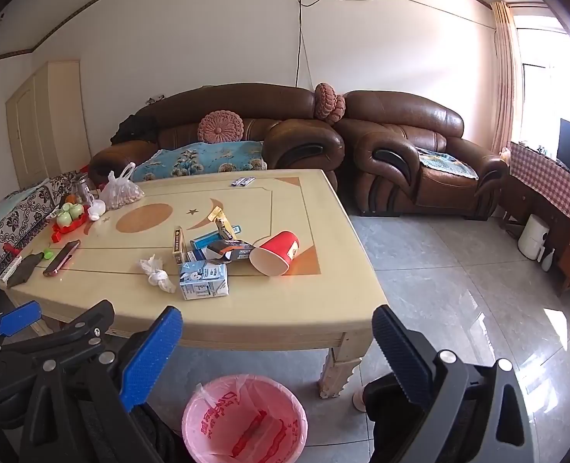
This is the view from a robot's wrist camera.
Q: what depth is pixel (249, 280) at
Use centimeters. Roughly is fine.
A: Around 44 cm
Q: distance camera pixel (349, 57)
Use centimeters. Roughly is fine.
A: Around 171 cm
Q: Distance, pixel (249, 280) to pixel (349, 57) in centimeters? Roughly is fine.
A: Around 223 cm
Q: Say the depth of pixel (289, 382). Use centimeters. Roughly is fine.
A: Around 67 cm
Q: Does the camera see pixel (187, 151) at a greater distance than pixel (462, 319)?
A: Yes
